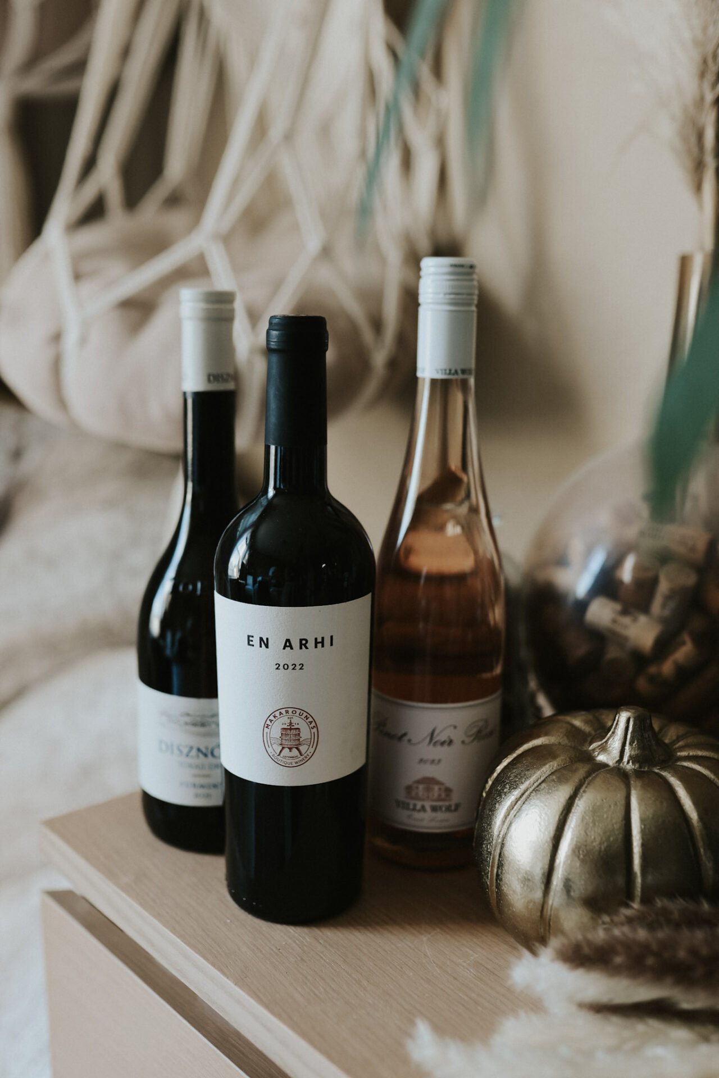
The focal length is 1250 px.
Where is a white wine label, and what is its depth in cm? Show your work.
Pixel: (292, 689)
Edge pixels: (292, 607), (294, 784)
Apparent span = √((294 − 292)² + (784 − 607)²) = 177 px
Actual span ≈ 8.6 cm
Depth = focal length × actual span ÷ apparent span = 1250 × 8.6 ÷ 177 = 60.7 cm
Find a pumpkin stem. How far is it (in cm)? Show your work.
Pixel: (632, 741)
Edge pixels: (592, 741), (670, 749)
Apparent span = √((670 − 592)² + (749 − 741)²) = 78 px
Actual span ≈ 3.7 cm
Depth = focal length × actual span ÷ apparent span = 1250 × 3.7 ÷ 78 = 59.3 cm
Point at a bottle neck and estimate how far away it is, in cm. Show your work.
Pixel: (295, 423)
Edge pixels: (295, 492), (296, 350)
Apparent span = √((296 − 295)² + (492 − 350)²) = 142 px
Actual span ≈ 6.8 cm
Depth = focal length × actual span ÷ apparent span = 1250 × 6.8 ÷ 142 = 59.9 cm
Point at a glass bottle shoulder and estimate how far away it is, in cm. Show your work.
Pixel: (294, 552)
Edge pixels: (217, 553), (372, 551)
Apparent span = √((372 − 217)² + (553 − 551)²) = 155 px
Actual span ≈ 7.5 cm
Depth = focal length × actual span ÷ apparent span = 1250 × 7.5 ÷ 155 = 60.5 cm
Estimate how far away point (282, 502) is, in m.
0.607
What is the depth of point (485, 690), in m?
0.686
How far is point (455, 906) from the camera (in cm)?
66.3
